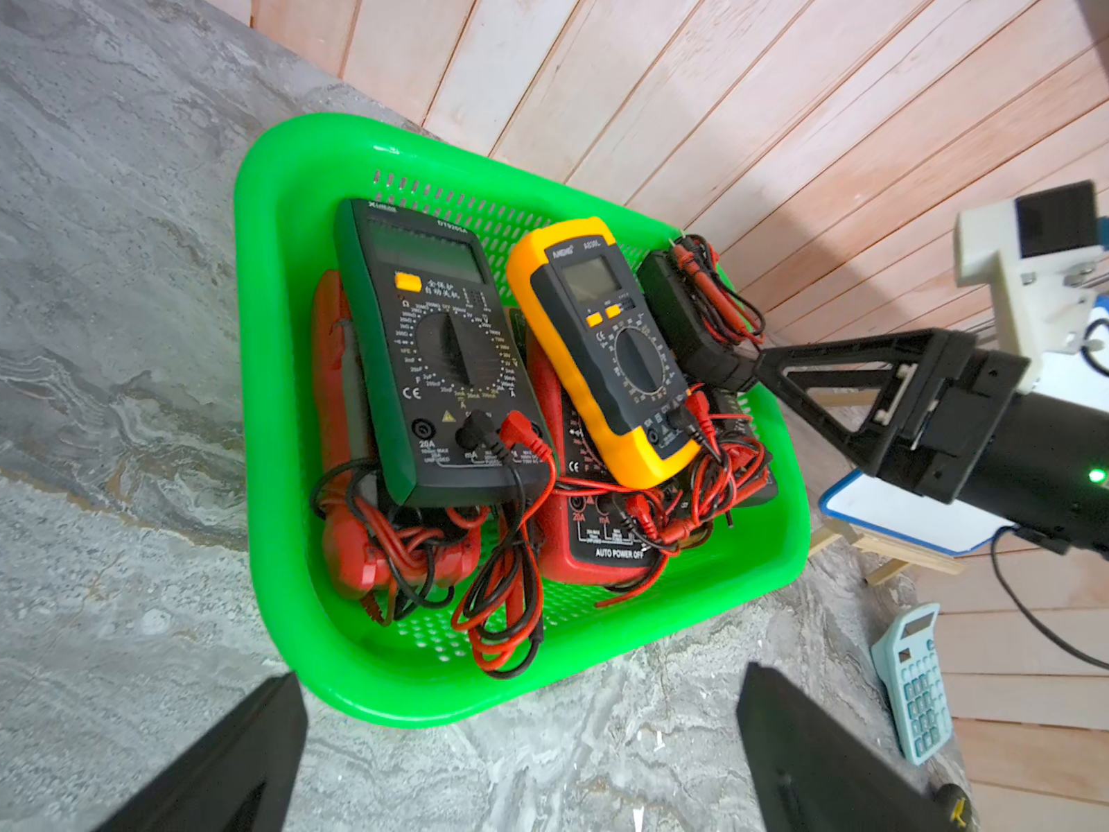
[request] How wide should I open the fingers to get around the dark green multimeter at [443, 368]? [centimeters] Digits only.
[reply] 7.8
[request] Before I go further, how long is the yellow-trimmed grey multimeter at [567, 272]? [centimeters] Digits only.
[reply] 13.6
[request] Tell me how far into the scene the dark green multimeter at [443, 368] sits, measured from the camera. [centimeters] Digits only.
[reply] 21.4
